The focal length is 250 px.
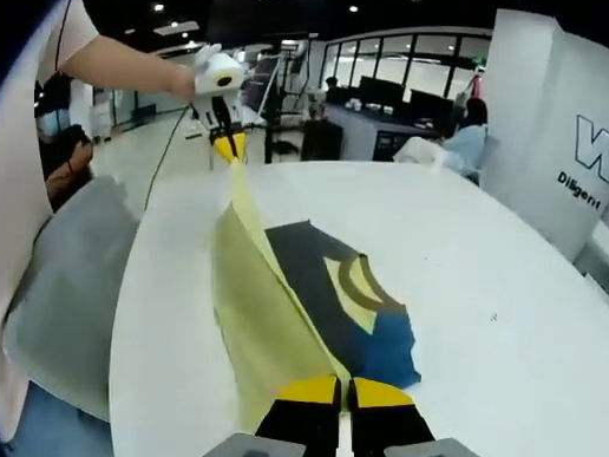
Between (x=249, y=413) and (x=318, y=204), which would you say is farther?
(x=318, y=204)

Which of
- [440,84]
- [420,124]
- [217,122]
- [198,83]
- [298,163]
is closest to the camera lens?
[198,83]

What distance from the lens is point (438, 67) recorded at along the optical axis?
9.884ft

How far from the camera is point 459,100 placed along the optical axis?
6.574ft

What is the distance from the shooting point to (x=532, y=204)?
1.672 m

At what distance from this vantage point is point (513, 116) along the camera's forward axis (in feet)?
5.203

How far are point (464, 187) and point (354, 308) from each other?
2.670ft

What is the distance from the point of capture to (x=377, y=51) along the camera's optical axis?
4254 mm

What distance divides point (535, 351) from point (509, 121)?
244.0cm

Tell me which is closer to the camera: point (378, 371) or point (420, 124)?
point (378, 371)

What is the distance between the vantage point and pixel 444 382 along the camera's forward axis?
9.29 inches

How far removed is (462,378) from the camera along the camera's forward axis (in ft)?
0.775

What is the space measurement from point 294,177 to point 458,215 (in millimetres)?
486

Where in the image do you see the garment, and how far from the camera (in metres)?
[327,286], 0.369 metres

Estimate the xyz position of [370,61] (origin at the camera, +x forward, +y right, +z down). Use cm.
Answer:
(453.2, 125.4, -375.3)

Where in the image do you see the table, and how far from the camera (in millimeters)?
[516,321], 308 millimeters

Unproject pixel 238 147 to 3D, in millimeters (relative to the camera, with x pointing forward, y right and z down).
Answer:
(369, -104, -128)

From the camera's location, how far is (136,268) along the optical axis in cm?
38.2

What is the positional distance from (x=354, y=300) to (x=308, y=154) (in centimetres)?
291.6
